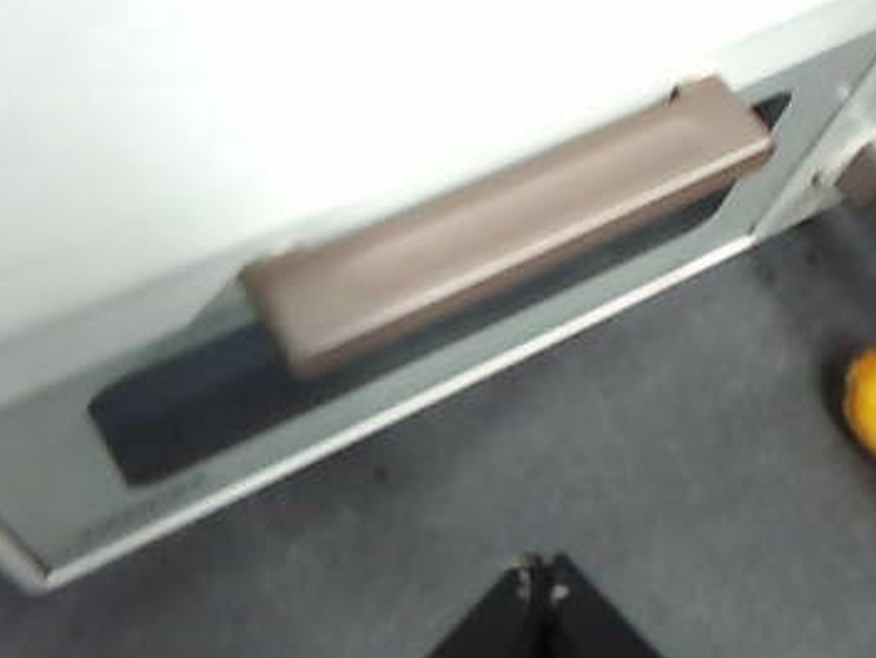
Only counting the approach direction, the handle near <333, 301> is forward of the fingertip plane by 14 centimetres.
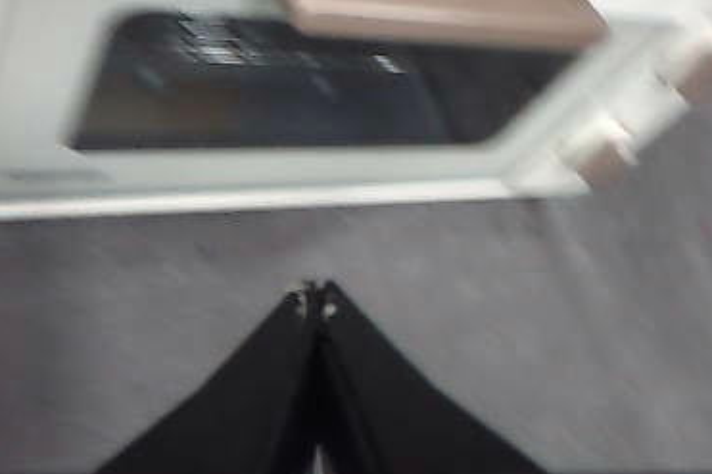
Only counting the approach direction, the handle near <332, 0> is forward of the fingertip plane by 16 centimetres.
